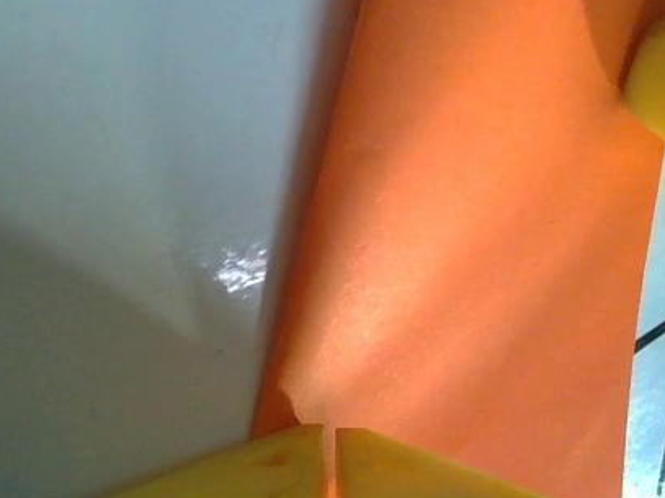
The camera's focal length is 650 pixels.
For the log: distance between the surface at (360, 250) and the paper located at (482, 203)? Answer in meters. About 0.027 meters apart.
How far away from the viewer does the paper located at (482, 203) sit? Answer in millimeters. Roughly 103 millimeters.
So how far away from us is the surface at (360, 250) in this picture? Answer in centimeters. Approximately 8.7 centimeters.
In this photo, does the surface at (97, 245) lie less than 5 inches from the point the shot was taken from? Yes
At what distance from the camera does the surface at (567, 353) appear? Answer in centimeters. About 13.6 centimeters.
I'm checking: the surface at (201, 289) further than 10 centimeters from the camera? No
